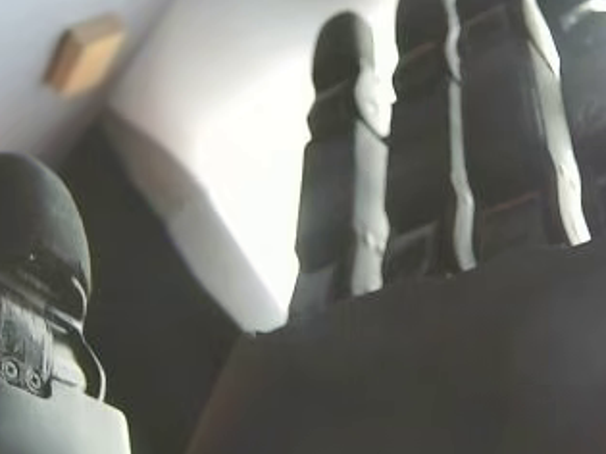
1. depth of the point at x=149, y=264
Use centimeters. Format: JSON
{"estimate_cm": 55.4}
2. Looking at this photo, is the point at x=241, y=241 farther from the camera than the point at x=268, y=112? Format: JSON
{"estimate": true}
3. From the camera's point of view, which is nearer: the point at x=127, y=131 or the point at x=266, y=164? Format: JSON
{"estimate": "point at x=266, y=164"}
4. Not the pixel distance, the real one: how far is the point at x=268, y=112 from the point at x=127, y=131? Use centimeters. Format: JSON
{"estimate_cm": 14.1}
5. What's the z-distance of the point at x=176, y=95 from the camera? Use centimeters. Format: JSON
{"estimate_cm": 43.8}
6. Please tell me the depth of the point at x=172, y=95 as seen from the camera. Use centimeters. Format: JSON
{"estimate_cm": 44.0}
